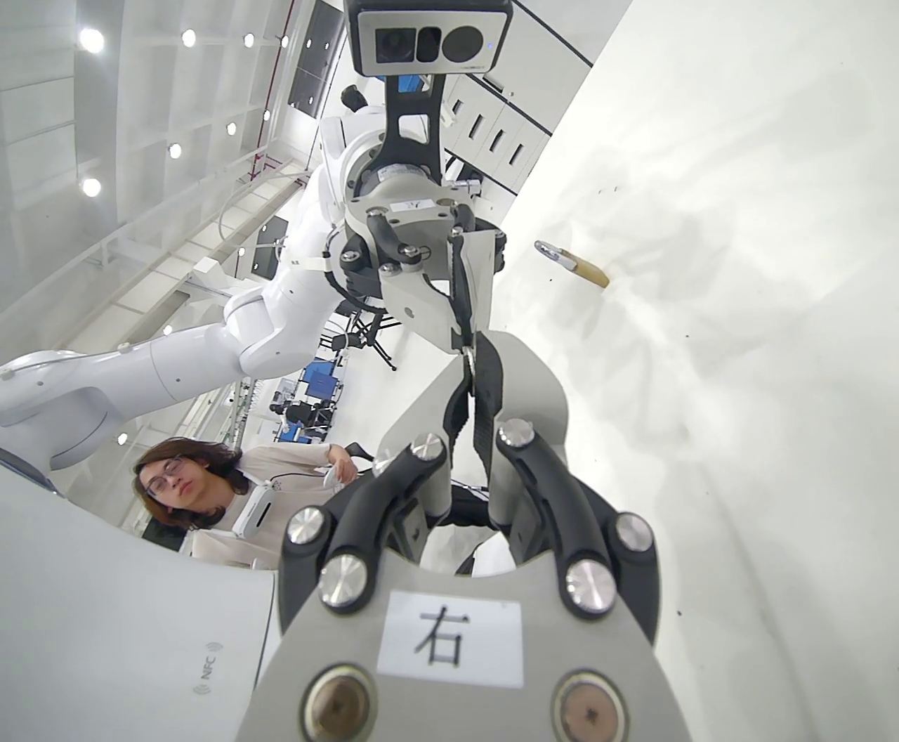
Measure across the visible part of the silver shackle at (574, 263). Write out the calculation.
Actual size ≈ 6.9 cm
Endpoints: (534, 242), (608, 282)
Apparent size = √((608 - 534)² + (282 - 242)²) = 84 px
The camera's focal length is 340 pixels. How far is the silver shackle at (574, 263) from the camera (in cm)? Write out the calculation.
Depth = focal length · actual size / apparent size = 340 · 6.9 / 84 = 27.9 cm
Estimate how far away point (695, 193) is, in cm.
22.1
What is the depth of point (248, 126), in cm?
469.9
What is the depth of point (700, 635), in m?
0.144
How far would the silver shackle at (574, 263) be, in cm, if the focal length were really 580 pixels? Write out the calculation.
Depth = focal length · actual size / apparent size = 580 · 6.9 / 84 = 47.6 cm
